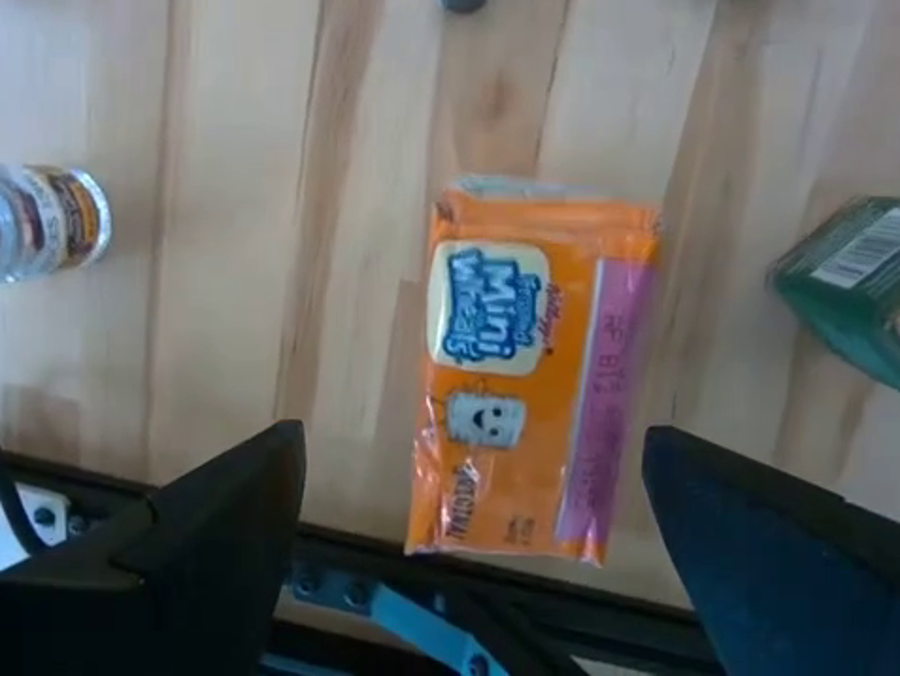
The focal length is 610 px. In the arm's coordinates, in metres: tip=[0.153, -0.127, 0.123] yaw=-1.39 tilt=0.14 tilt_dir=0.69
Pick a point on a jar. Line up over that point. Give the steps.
Jar: at (6, 223)
Spot straight below the gripper: (475, 438)
Gap right in the image: about -0.150 m
Gap up in the image: about 0.038 m
Image right, in the arm's axes = (cos(yaw), sin(yaw)) = (cos(-1.39), sin(-1.39)) = (0.180, -0.984)
Image up, in the arm's axes = (-sin(yaw), cos(yaw)) = (0.984, 0.180)
Move = gap right * image right + gap up * image up = -0.150 * (0.180, -0.984) + 0.038 * (0.984, 0.180) = (0.010, 0.154) m
Goal = tip + move = (0.153, -0.127) + (0.010, 0.154) = (0.163, 0.027) m
Distance to move = sqrt(0.010^2 + 0.154^2) = 0.154 m
Lined up before moving (within 0.02 m)? 0.154 >= 0.02, so no
